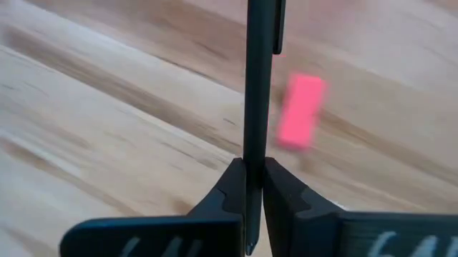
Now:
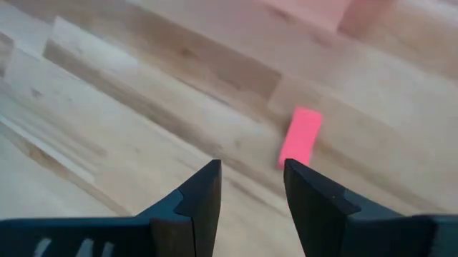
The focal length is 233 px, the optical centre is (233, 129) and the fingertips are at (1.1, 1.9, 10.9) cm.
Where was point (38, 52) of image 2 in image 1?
[0, 42]
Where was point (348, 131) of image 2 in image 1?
[356, 97]
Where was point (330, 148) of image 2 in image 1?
[333, 117]
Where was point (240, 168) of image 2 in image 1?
[238, 151]
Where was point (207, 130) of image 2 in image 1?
[196, 111]
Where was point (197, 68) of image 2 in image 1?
[179, 41]
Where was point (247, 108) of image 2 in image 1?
[238, 81]
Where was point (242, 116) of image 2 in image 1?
[231, 90]
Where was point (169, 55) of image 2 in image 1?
[149, 30]
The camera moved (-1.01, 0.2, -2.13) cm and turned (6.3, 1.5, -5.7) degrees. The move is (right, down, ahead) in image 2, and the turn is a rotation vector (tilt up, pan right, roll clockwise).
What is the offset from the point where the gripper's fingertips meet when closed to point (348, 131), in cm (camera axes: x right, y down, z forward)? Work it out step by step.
Match in image 1: (356, 97)
Lens distortion: small
Corrected for the turn = (356, 97) rotated by (-6.3, -1.5, 5.7) degrees = (349, 135)
Disparity in y = 135 - 131 = 4 px, too small to triangulate
Estimated depth ≈ 17.1 cm
Right of the camera ≈ 8.6 cm
Down from the camera ≈ 0.2 cm
From the fingertips = (right, down, depth) - fingertips = (8.6, 0.2, 17.1) - (1.1, 1.9, 10.9) = (7.5, -1.7, 6.2) cm
Would closing now pinch that exact spot? no
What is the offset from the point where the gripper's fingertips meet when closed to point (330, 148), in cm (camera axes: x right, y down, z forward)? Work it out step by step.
Match in image 1: (333, 117)
Lens distortion: small
Corrected for the turn = (333, 117) rotated by (-6.3, -1.5, 5.7) degrees = (326, 152)
Disparity in x = 326 - 330 = -4 px, too small to triangulate
Estimated depth ≈ 17.5 cm
Right of the camera = (x - centre x) · depth / focal length = (330 - 233) · 17.5 / 233 = 7.3 cm
Down from the camera = (y - centre y) · depth / focal length = (148 - 129) · 17.5 / 233 = 1.4 cm
From the fingertips = (right, down, depth) - fingertips = (7.3, 1.4, 17.5) - (1.1, 1.9, 10.9) = (6.2, -0.5, 6.6) cm
Would closing now pinch that exact spot? no
